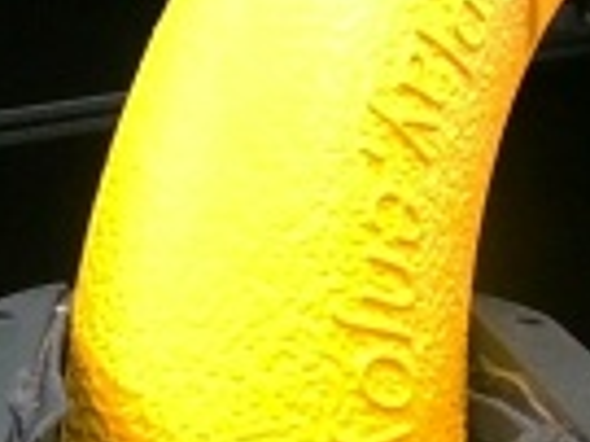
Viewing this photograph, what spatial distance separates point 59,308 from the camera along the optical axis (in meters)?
0.094

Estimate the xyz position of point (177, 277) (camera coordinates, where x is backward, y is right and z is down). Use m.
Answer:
(-0.080, -0.010, 0.005)

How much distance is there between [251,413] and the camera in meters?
0.077

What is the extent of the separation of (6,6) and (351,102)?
1.073 m

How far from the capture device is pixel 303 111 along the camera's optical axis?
0.082m

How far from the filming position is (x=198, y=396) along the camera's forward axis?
7.7 cm

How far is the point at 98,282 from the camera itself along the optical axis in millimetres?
85

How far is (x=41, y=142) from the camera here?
42.65 inches

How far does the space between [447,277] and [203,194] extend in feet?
0.073

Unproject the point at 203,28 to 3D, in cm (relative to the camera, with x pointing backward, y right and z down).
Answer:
(-8.7, -0.9, -1.7)

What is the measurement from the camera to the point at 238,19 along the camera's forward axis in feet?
0.280

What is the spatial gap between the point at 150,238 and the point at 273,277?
0.038ft

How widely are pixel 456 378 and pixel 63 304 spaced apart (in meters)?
0.039

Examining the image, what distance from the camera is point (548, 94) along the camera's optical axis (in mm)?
1371

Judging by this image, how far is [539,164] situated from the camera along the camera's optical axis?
4.536 ft

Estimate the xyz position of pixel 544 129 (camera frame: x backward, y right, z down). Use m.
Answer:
(-1.376, 0.336, -0.122)

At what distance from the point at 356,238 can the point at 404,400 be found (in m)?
0.014
